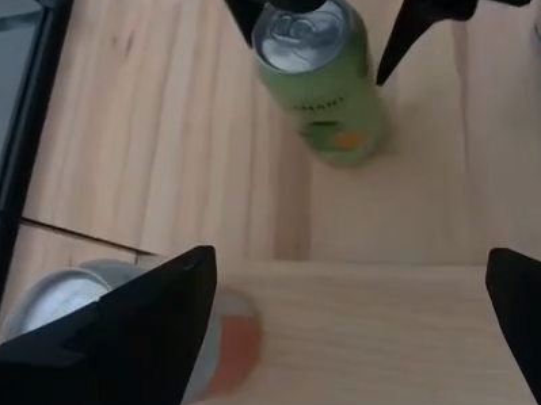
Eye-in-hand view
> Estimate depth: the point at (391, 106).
0.325 m from the camera.
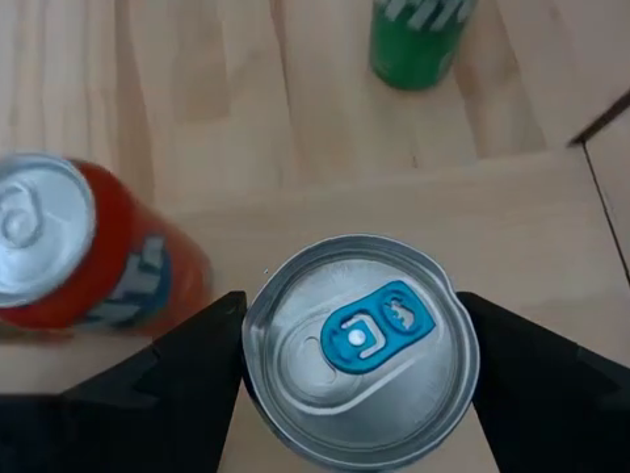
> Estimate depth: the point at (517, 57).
0.337 m from the camera.
